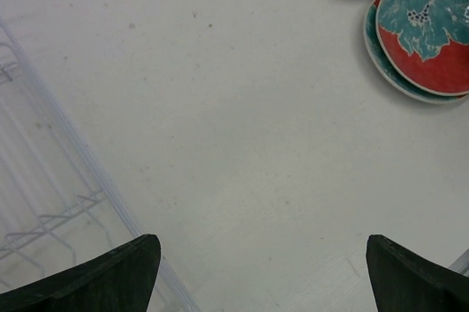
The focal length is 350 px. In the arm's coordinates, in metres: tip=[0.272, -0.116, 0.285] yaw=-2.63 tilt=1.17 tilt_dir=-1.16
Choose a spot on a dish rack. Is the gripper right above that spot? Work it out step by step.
Dish rack: pixel (59, 212)
Going straight down, the gripper lands at: (220, 280)
Offset right in the picture ≈ -0.190 m
Offset up in the picture ≈ 0.074 m
Picture right, in the arm's axes = (cos(yaw), sin(yaw)) = (cos(-2.63), sin(-2.63)) = (-0.872, -0.490)
Picture up, in the arm's axes = (-sin(yaw), cos(yaw)) = (0.490, -0.872)
Move = offset right × picture right + offset up × picture up = -0.190 × (-0.872, -0.490) + 0.074 × (0.490, -0.872) = (0.202, 0.029) m
Goal = tip + move = (0.272, -0.116) + (0.202, 0.029) = (0.474, -0.087) m
Length of the move = √(0.202² + 0.029²) = 0.204 m
Lined up (within 0.02 m)? 0.204 ≥ 0.02, so no
